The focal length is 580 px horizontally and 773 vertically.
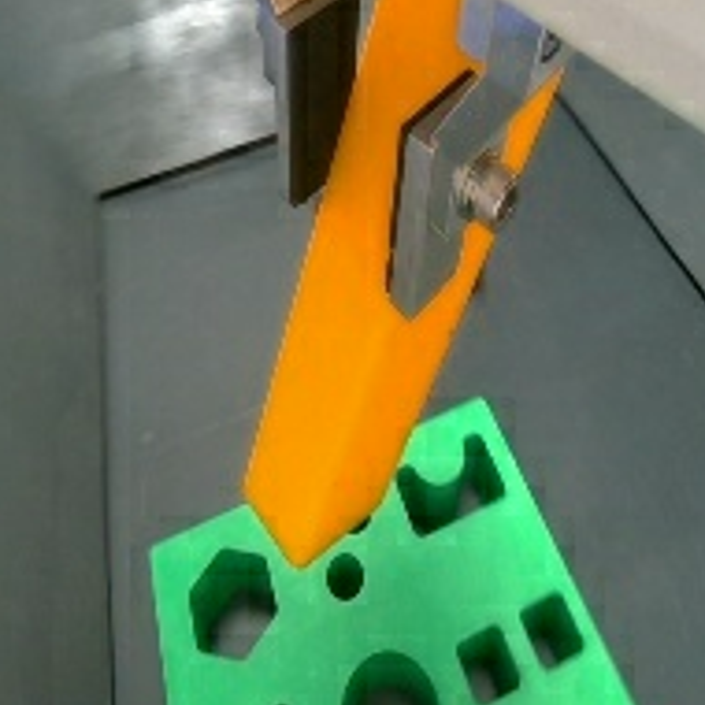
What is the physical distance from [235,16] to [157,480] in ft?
1.246

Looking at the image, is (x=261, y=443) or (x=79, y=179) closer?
(x=261, y=443)

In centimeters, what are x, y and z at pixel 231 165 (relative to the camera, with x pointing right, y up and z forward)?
(-12.9, 15.0, 61.4)

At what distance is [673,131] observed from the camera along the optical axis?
535mm

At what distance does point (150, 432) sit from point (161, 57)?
31.1 cm

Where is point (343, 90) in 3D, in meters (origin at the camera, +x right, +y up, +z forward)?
(-0.002, 0.050, 0.148)

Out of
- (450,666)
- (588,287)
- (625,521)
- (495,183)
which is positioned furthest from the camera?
(588,287)

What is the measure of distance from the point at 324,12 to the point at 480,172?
50 mm

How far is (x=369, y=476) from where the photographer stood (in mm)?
201

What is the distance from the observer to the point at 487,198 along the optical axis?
0.113 m

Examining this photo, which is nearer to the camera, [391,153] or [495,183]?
[495,183]

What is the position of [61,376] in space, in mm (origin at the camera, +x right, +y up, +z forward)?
(-228, -14, 444)

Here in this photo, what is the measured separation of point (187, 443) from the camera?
45.2 cm

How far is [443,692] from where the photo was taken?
0.312 metres

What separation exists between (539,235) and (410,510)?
0.249 metres

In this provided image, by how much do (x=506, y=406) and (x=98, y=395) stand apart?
12.86 inches

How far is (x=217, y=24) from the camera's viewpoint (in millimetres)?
601

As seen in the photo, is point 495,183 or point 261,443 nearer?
point 495,183

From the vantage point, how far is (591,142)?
60.0 centimetres

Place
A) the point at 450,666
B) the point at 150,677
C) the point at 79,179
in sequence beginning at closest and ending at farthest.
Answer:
the point at 450,666 → the point at 150,677 → the point at 79,179

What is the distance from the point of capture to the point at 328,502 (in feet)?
0.619

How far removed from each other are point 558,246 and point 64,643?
45.6 centimetres

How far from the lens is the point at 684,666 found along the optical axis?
36.1 cm
